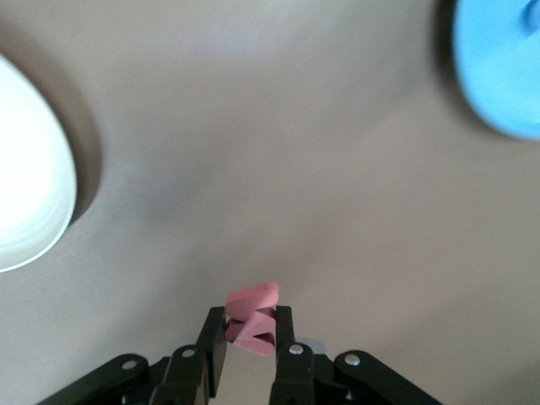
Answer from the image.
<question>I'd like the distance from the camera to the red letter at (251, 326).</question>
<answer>Approximately 14.9 cm.</answer>
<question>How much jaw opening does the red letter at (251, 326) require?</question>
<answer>Approximately 2.2 cm.</answer>
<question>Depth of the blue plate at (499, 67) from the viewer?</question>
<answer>Approximately 25.2 cm.</answer>
